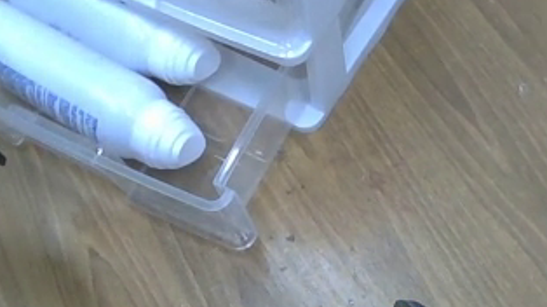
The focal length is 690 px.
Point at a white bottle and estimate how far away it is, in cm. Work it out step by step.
Location: (93, 95)
Edge pixels: (62, 124), (101, 54)
Size in the image = sqrt((101 - 62)^2 + (124 - 54)^2) = 80 px
Real size ≈ 4.2 cm
Distance = focal length * real size / size in the image = 690 * 4.2 / 80 = 36.2 cm
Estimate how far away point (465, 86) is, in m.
0.360
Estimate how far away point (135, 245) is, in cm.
37.1
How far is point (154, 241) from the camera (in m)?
0.369
